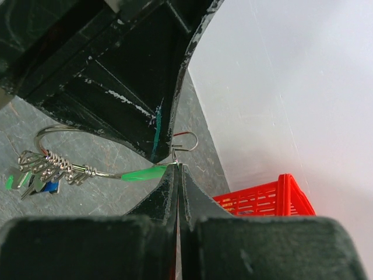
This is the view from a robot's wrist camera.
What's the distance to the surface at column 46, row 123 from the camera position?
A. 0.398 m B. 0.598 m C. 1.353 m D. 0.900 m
A.
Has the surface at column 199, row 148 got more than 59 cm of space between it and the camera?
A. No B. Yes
B.
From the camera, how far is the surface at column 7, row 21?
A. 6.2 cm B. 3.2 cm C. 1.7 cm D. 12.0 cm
A.
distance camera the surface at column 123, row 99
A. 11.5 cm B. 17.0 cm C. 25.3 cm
A.
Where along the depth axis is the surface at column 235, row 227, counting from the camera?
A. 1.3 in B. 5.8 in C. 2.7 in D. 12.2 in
A.
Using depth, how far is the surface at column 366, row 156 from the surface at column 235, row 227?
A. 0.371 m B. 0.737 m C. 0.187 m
B.
